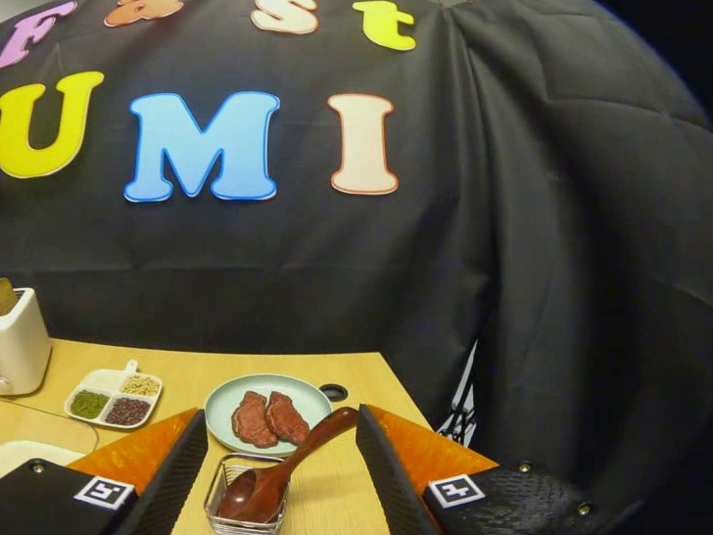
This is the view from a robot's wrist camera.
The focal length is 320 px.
farther-by the surface at (x=343, y=330) vs the surface at (x=261, y=161) - 13 cm.
farther-by the surface at (x=274, y=78) vs the surface at (x=105, y=173) - 10 cm.
depth to the surface at (x=483, y=236) - 75 cm.
